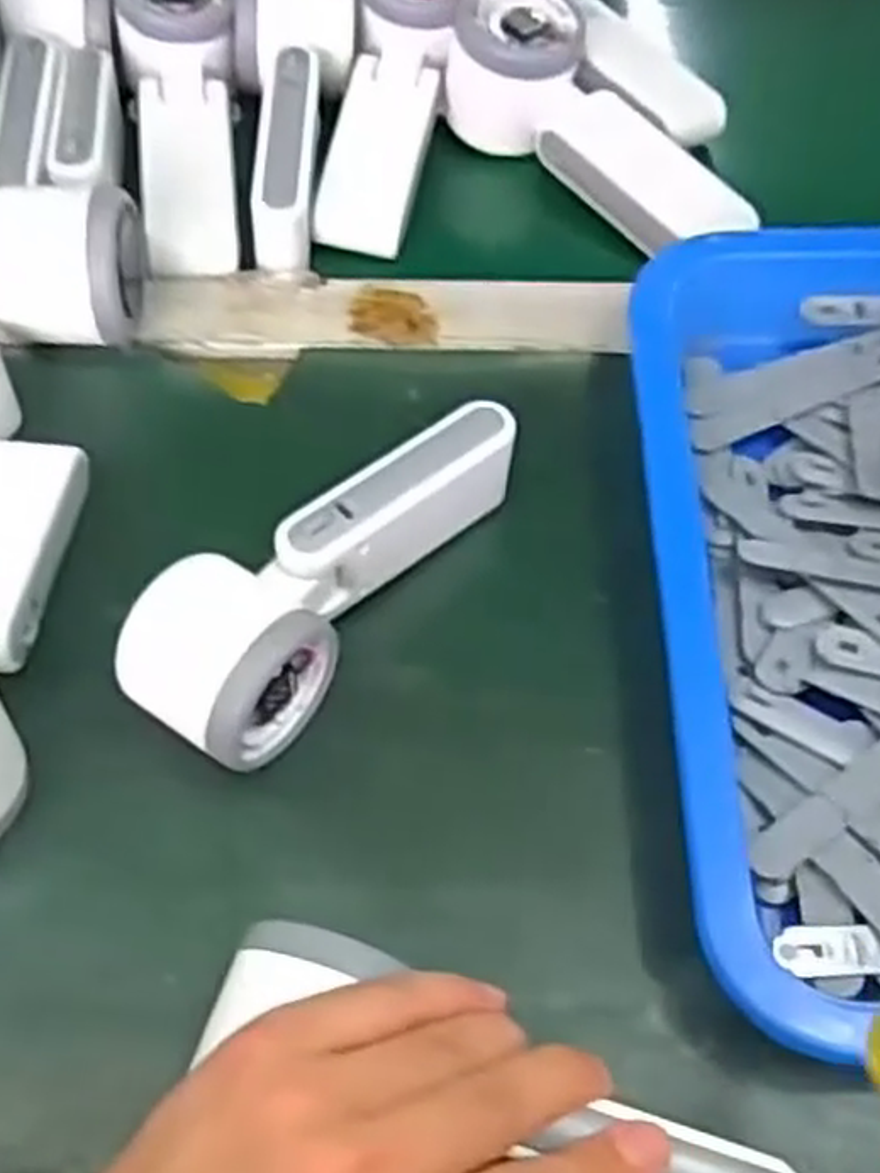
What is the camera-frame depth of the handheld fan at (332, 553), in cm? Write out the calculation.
Opposite edges: (487, 401), (187, 743)
Actual size parallel to the image plane ≈ 16.1 cm
Size in the image = √((487 - 187)² + (743 - 401)²) = 455 px
Focal length ≈ 1130 px
Distance from the camera = focal length · actual size / size in the image = 1130 · 16.1 / 455 = 40.0 cm
